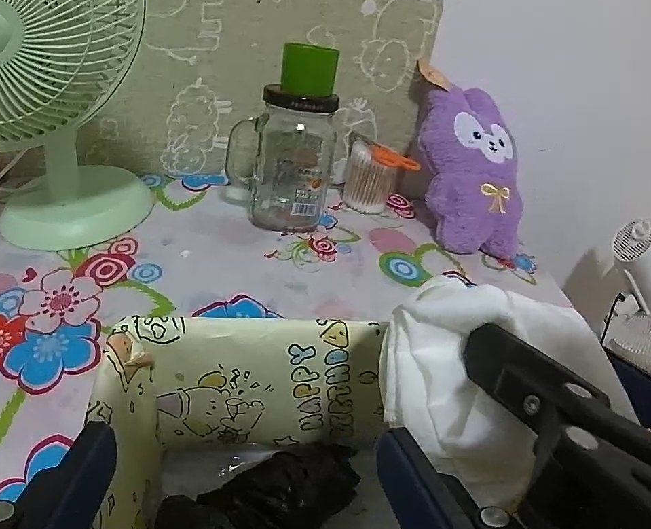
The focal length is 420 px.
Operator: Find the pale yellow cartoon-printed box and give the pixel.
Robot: (240, 380)
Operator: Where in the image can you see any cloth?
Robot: (451, 380)
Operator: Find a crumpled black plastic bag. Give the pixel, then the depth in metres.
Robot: (254, 523), 0.143 m
